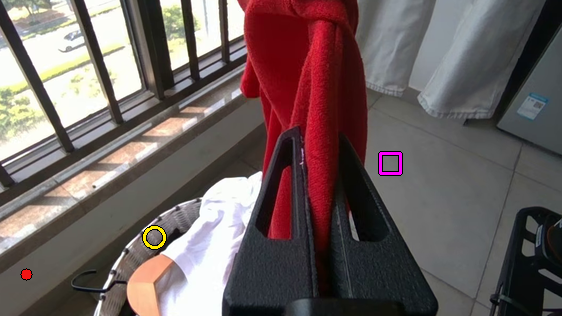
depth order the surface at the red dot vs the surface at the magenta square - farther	The surface at the magenta square
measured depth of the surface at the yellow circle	64.9 cm
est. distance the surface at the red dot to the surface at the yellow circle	31.4 cm
